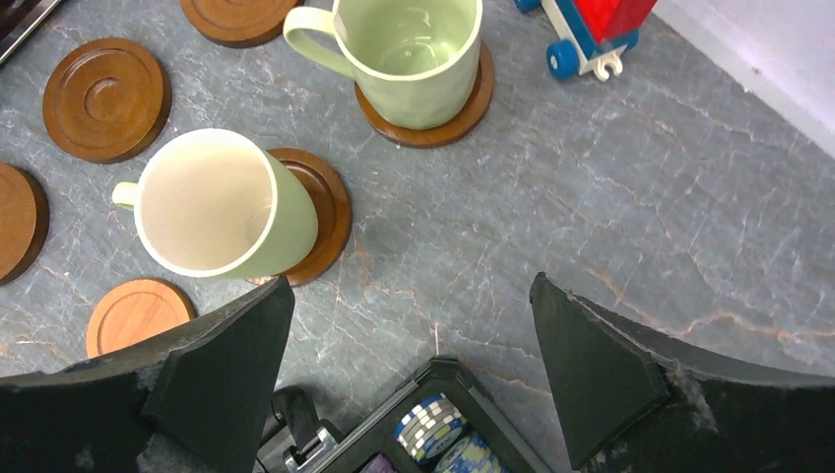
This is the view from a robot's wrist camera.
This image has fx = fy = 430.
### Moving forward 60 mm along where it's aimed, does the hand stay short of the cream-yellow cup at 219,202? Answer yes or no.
Yes

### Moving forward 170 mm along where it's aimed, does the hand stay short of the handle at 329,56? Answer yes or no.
Yes

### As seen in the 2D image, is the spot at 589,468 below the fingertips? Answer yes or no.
Yes

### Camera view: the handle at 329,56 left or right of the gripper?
Left

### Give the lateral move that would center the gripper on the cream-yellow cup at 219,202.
Left 13.3 cm

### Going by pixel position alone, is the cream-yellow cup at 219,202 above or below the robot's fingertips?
Above

